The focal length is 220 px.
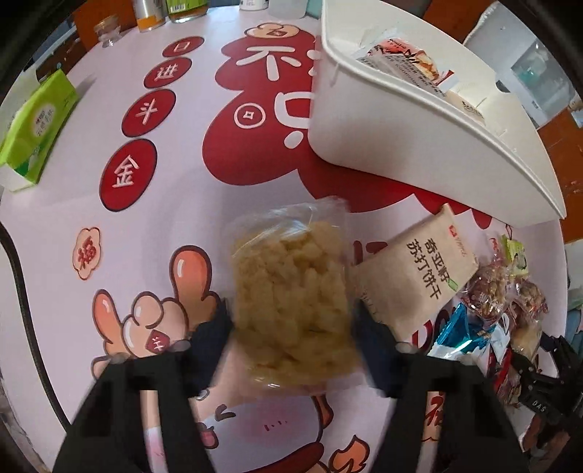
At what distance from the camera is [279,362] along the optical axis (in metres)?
0.097

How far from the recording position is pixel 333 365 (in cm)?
9.7

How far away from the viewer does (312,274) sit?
10.3 centimetres

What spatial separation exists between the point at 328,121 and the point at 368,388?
0.554ft

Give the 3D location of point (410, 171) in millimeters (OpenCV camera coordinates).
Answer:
(85, -53, 135)

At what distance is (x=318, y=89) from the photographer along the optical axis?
10.1cm

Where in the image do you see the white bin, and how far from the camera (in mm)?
[364, 120], 96 mm

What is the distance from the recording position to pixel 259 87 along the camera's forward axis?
16.4 centimetres

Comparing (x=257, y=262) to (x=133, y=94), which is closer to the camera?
(x=257, y=262)

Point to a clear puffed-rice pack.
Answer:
(291,291)

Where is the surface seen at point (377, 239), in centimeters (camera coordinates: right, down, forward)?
(6.0, -0.5, 14.6)

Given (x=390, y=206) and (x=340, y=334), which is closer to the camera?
(x=340, y=334)

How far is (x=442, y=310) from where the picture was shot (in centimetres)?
14.3

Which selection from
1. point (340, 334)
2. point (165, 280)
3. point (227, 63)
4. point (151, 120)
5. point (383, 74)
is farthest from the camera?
point (227, 63)

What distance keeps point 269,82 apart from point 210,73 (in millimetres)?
63

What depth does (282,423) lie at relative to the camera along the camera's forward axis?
0.112m

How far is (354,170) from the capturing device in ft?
0.508

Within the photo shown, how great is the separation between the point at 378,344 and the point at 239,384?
8.8 centimetres

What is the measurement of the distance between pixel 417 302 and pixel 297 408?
4.07 inches
